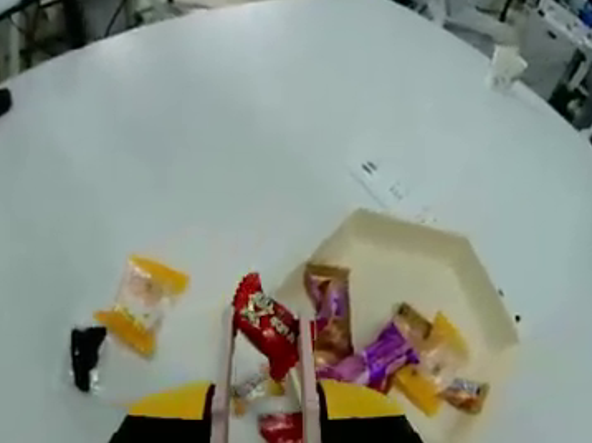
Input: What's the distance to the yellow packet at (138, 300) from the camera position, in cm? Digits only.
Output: 23.7
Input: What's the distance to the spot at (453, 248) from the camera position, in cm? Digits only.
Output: 30.5
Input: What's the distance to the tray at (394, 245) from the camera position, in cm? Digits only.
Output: 31.1
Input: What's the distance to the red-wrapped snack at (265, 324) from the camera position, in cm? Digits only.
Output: 13.9
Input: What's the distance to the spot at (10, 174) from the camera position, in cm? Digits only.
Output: 30.4
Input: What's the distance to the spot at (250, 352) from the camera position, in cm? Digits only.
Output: 24.8
